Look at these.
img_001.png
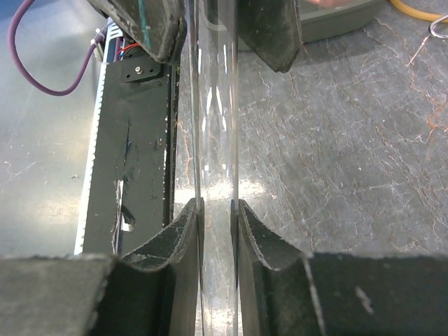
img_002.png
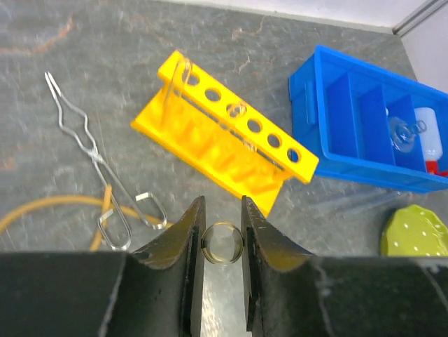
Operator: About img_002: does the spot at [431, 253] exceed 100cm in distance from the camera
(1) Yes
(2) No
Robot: 2
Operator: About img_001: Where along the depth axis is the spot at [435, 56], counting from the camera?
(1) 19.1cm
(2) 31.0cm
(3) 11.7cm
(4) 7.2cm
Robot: 2
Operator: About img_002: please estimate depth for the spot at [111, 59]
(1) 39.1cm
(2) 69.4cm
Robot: 1
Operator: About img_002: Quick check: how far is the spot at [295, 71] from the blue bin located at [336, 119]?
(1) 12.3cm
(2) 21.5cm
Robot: 1
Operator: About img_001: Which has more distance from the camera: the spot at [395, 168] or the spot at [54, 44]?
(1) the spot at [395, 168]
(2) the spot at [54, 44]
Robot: 2
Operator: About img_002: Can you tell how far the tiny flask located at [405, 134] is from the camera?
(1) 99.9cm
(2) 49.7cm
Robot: 2
